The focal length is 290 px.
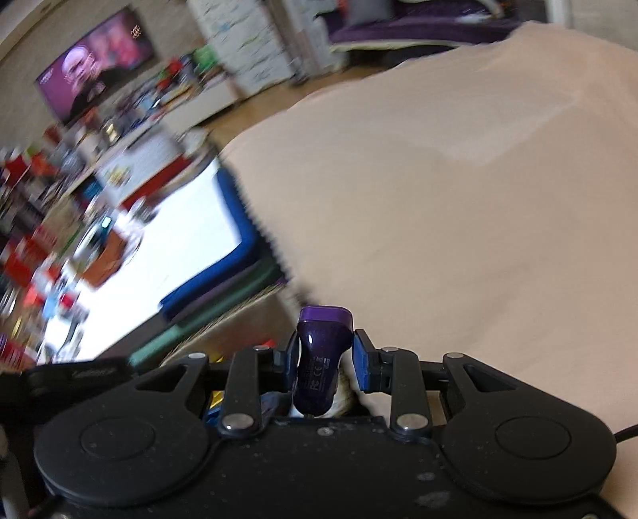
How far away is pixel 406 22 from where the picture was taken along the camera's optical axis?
4.396ft

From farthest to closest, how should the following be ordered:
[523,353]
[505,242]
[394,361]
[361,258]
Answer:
[361,258] > [505,242] > [523,353] > [394,361]

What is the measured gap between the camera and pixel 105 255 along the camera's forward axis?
1.939ft

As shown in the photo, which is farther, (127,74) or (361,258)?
(127,74)

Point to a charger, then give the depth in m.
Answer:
(321,359), 0.118 m

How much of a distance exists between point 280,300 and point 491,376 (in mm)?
317

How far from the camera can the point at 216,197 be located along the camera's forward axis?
2.140 feet

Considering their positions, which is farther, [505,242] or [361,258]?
[361,258]

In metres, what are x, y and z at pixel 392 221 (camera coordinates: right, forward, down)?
(0.067, 0.298, -0.044)

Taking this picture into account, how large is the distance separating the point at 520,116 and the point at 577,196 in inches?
7.65

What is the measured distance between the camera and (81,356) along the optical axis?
467 millimetres

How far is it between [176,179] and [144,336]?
19.21 inches

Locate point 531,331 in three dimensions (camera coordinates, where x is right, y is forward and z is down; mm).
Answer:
(152, 179, 50)

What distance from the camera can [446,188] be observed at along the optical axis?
11.57 inches

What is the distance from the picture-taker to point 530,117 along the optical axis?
12.87 inches

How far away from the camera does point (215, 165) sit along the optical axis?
800 mm

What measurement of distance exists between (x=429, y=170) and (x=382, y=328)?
0.642 ft

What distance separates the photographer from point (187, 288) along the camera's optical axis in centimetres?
47.4
